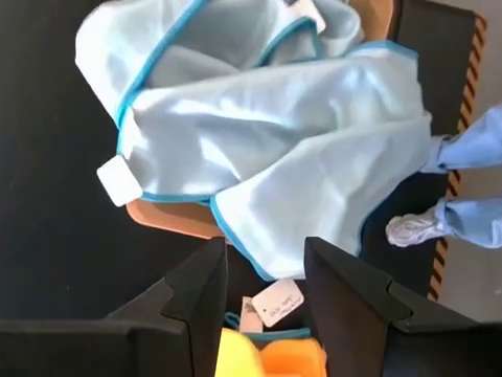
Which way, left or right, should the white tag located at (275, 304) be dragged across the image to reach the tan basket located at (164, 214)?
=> Left.
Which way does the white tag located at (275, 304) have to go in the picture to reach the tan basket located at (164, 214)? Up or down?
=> Up.
